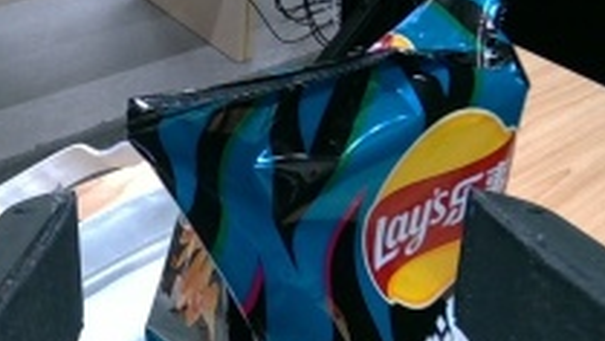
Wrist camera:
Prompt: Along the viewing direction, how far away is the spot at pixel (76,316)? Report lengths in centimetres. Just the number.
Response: 9.6

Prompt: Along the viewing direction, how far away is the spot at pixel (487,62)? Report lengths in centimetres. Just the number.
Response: 18.5

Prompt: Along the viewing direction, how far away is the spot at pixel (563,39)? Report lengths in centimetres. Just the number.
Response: 143.9

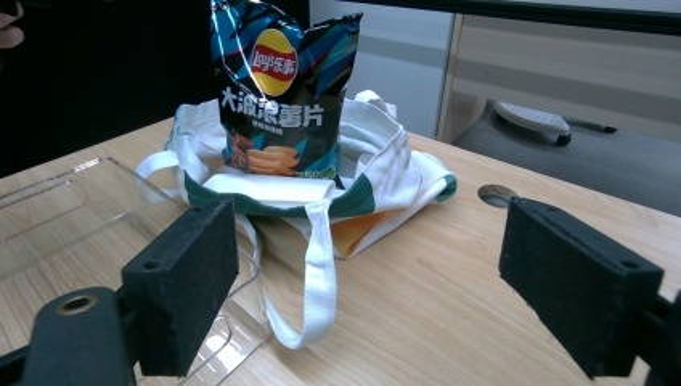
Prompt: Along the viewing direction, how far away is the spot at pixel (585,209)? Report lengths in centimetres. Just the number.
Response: 40.9

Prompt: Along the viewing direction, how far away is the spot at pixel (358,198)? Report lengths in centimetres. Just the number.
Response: 29.7

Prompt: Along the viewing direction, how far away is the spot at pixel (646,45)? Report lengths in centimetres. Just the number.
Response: 105.6

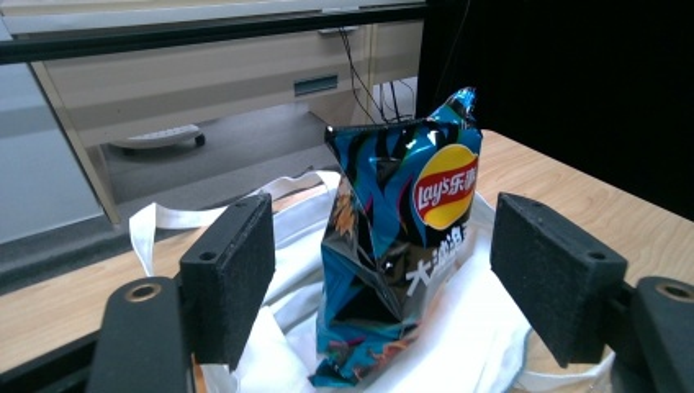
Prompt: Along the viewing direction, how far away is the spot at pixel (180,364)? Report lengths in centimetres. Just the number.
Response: 5.0

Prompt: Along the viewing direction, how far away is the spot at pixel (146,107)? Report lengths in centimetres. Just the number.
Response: 122.1

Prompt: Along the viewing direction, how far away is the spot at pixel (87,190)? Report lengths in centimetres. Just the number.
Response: 121.2

